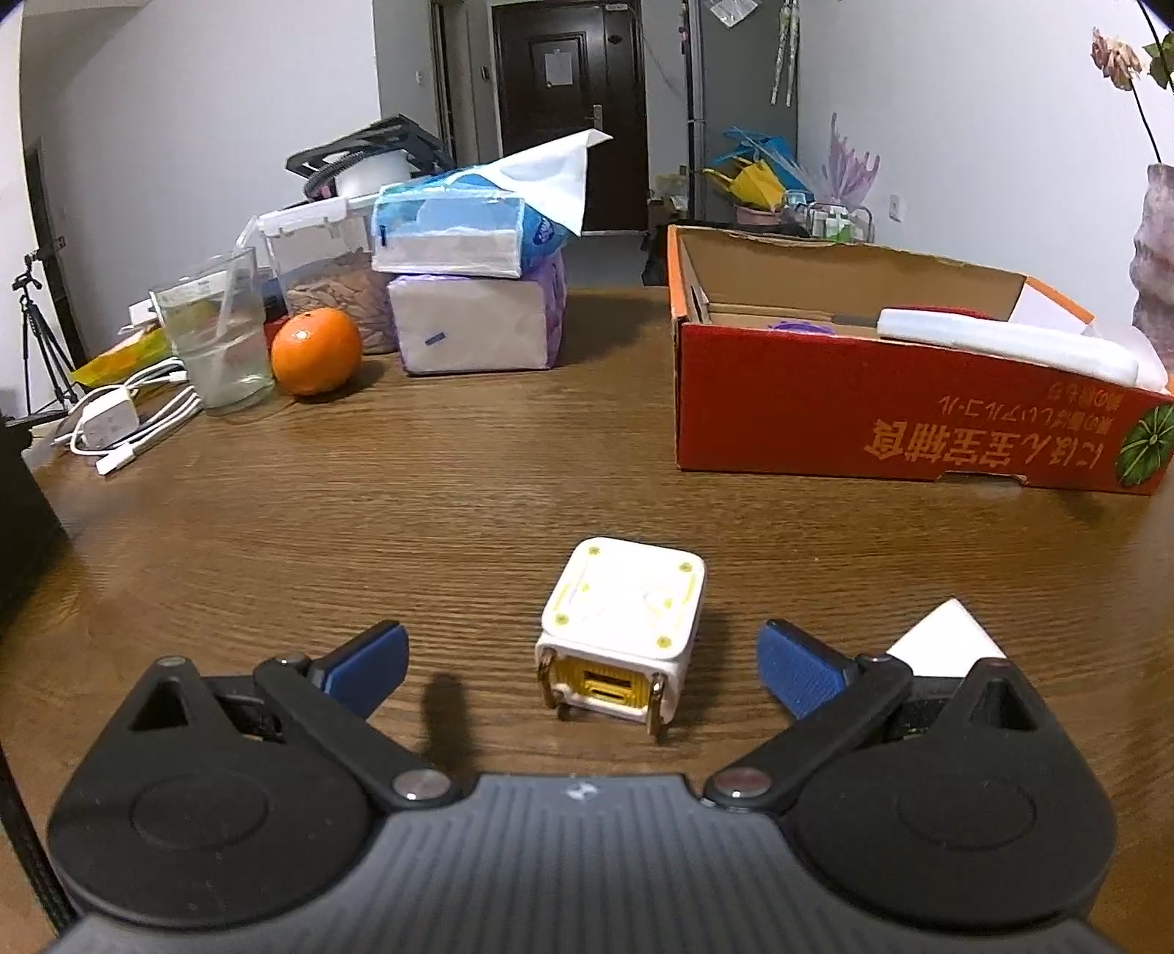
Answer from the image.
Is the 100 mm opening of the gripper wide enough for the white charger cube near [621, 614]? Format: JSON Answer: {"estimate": true}
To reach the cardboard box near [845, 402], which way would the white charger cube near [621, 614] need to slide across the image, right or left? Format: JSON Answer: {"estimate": "right"}
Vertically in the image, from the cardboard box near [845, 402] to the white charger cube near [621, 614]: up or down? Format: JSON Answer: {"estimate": "down"}
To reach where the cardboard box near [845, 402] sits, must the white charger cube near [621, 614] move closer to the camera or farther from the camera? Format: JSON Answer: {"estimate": "farther"}
